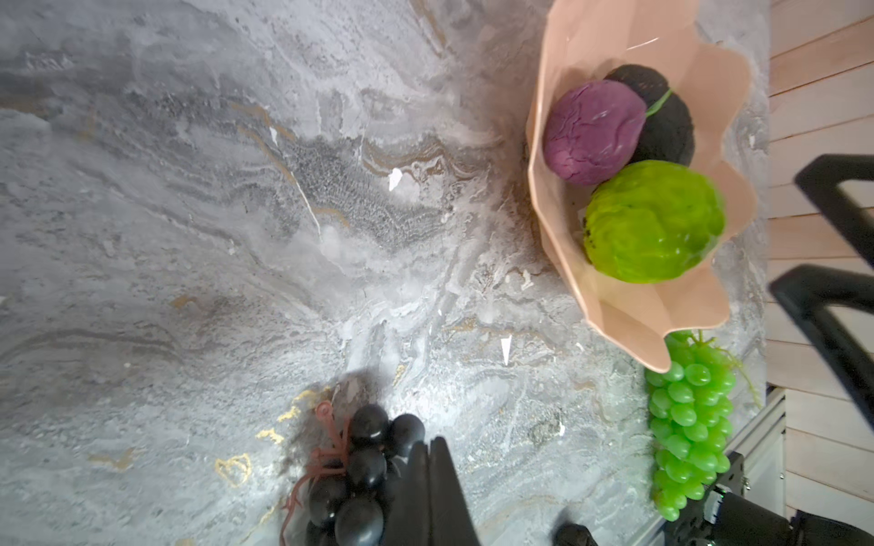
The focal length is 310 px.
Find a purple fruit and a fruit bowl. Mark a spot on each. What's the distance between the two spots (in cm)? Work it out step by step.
Purple fruit: pixel (596, 120), depth ≈ 18.2 cm
Fruit bowl: pixel (599, 35), depth ≈ 20.9 cm
Difference across the image ≈ 7.0 cm
Depth difference = 20.9 - 18.2 = 2.7 cm
Straight-line distance = sqrt(difference across the image^2 + depth difference^2) = sqrt(7.0^2 + 2.7^2) = 7.5 cm
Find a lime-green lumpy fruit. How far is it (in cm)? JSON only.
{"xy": [657, 211], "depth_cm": 17.8}
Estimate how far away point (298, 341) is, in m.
0.15
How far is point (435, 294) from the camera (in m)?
0.19
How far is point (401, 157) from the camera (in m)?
0.17
